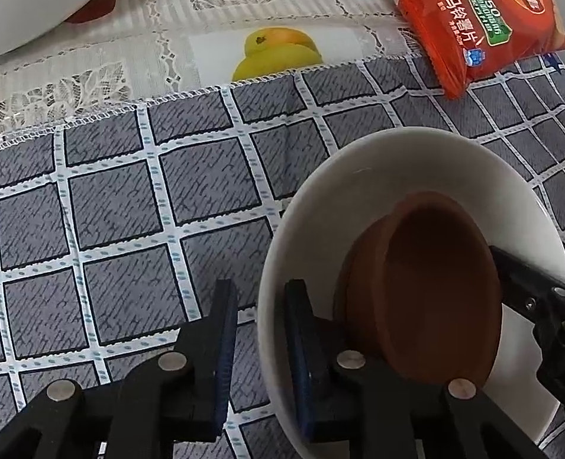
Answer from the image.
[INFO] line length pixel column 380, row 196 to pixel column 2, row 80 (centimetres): 20.2
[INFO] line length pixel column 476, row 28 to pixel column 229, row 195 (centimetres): 17.1
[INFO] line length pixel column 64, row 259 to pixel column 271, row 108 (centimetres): 11.7
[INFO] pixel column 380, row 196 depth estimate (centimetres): 12.6
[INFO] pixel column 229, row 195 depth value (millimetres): 152
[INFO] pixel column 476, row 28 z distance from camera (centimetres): 16.7
